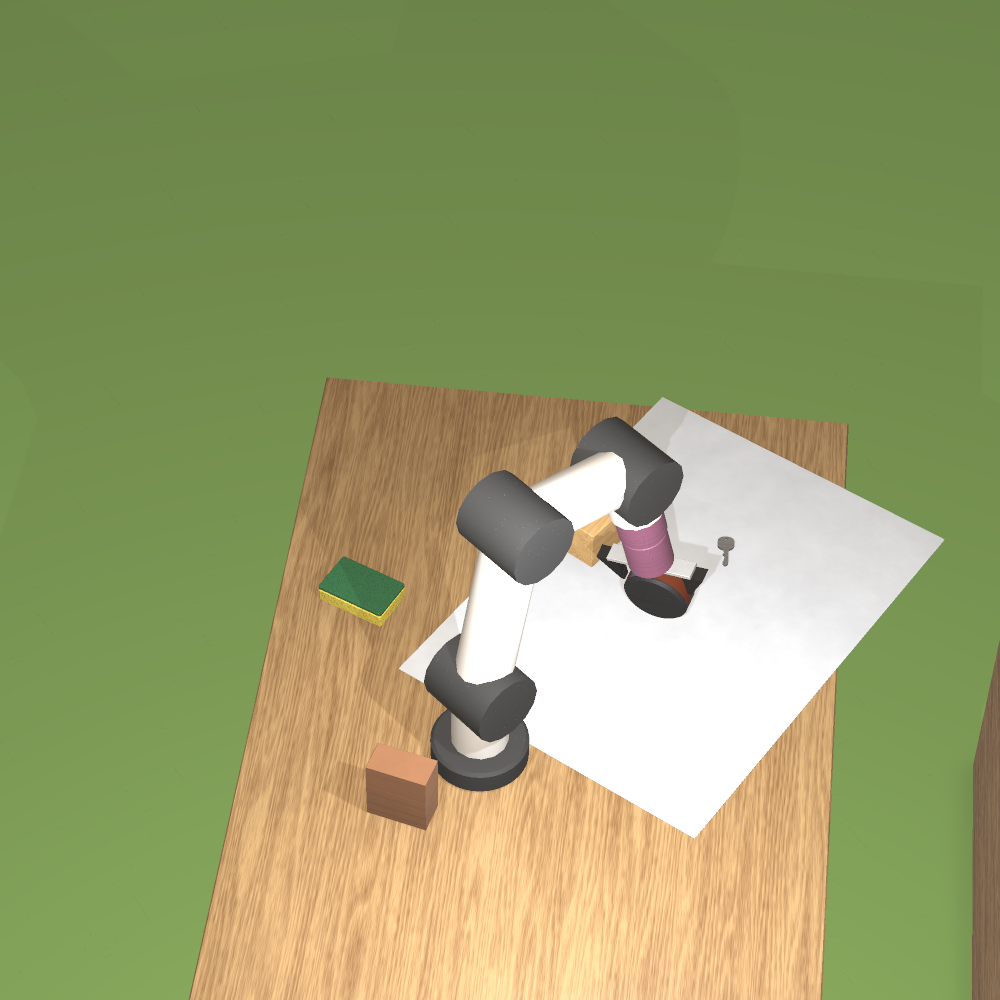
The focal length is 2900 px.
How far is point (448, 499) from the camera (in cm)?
385.2
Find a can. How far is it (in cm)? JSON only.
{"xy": [658, 595], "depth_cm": 361.4}
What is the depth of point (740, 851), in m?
3.466
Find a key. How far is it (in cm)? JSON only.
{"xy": [726, 547], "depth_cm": 379.4}
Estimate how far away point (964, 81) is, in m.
5.621
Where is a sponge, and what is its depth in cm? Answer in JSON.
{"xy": [361, 591], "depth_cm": 370.5}
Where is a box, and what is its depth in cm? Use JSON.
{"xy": [402, 786], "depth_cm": 343.4}
